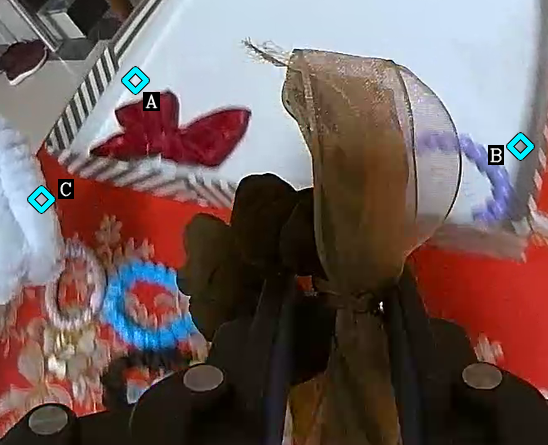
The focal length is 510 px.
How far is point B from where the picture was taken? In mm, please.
244
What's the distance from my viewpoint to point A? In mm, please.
410
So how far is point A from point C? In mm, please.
230
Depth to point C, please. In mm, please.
208
